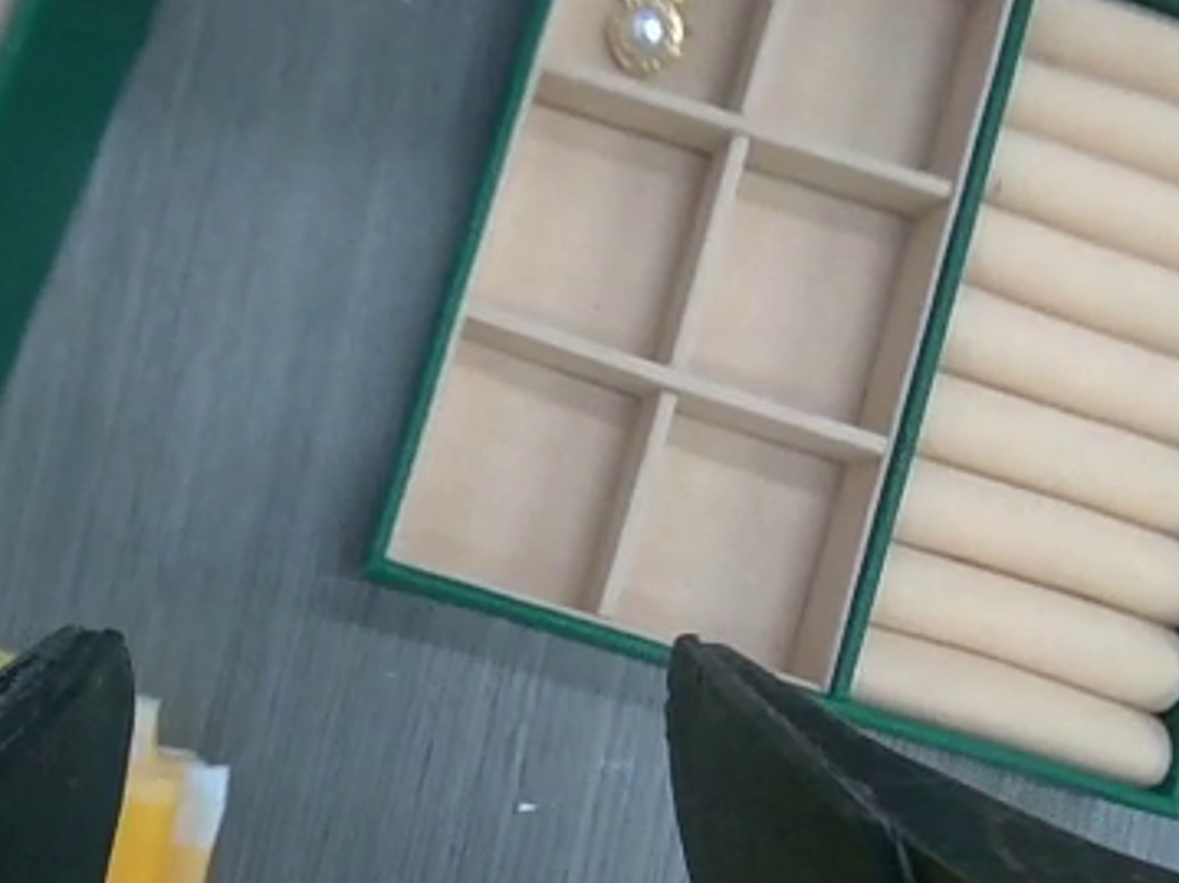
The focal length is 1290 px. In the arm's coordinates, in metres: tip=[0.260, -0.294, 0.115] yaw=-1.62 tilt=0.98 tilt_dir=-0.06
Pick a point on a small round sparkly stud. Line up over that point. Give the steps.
Small round sparkly stud: pixel (651, 24)
Going straight down, the gripper lands at: (389, 658)
Error right in the picture: about 0.050 m
Error up in the picture: about 0.120 m
Picture right, in the arm's axes = (cos(yaw), sin(yaw)) = (cos(-1.62), sin(-1.62)) = (-0.049, -0.999)
Picture up, in the arm's axes = (-sin(yaw), cos(yaw)) = (0.999, -0.049)
Move = error right * picture right + error up * picture up = 0.050 * (-0.049, -0.999) + 0.120 * (0.999, -0.049) = (0.117, -0.056) m
Goal = tip + move = (0.260, -0.294) + (0.117, -0.056) = (0.377, -0.350) m
Length of the move = sqrt(0.117^2 + (-0.056)^2) = 0.130 m
Already lined up (within 0.02 m)? 0.130 >= 0.02, so no
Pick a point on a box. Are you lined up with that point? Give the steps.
Box: pixel (868, 339)
Going straight down, the gripper lands at: (389, 658)
Error right in the picture: about 0.092 m
Error up in the picture: about 0.061 m
Picture right, in the arm's axes = (cos(yaw), sin(yaw)) = (cos(-1.62), sin(-1.62)) = (-0.049, -0.999)
Picture up, in the arm's axes = (-sin(yaw), cos(yaw)) = (0.999, -0.049)
Move = error right * picture right + error up * picture up = 0.092 * (-0.049, -0.999) + 0.061 * (0.999, -0.049) = (0.056, -0.095) m
Goal = tip + move = (0.260, -0.294) + (0.056, -0.095) = (0.316, -0.389) m
Length of the move = sqrt(0.056^2 + (-0.095)^2) = 0.110 m
Lined up (within 0.02 m)? 0.110 >= 0.02, so no
